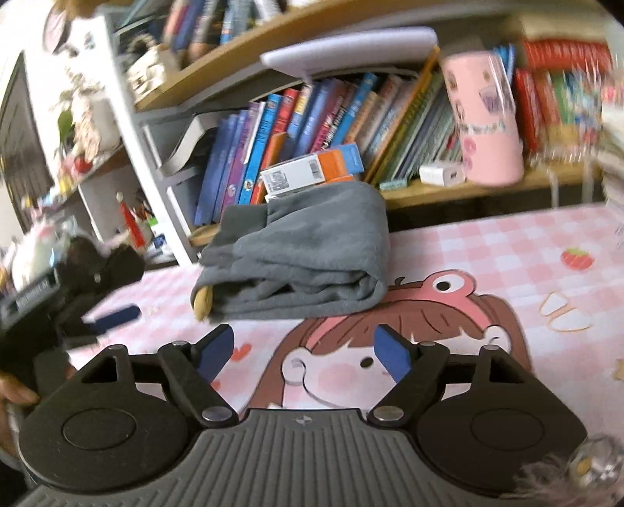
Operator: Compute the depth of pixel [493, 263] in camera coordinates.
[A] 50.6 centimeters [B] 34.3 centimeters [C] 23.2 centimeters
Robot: [C] 23.2 centimeters
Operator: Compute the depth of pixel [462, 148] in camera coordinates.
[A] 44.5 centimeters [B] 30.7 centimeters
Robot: [B] 30.7 centimeters
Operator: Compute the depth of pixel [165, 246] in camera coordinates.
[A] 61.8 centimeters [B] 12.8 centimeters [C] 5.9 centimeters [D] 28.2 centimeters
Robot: [A] 61.8 centimeters
